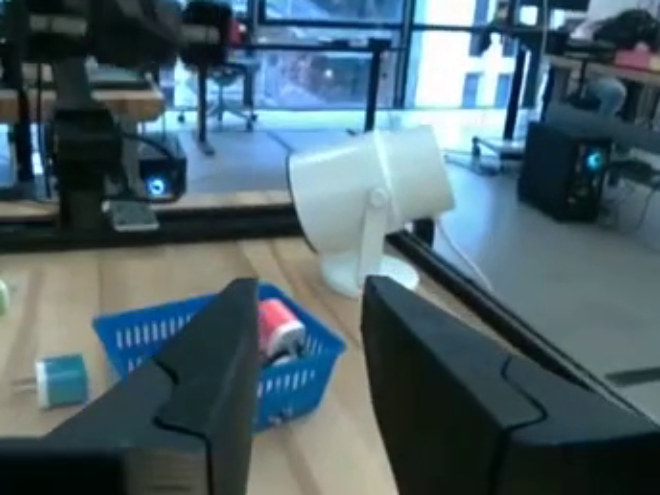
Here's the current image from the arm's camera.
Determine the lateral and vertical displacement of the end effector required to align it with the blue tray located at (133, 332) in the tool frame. To line the gripper up with the blue tray located at (133, 332) in its own frame, it should move 108 mm left and 198 mm down.
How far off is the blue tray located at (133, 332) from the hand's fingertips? The fingertips are 380 mm from the blue tray located at (133, 332).
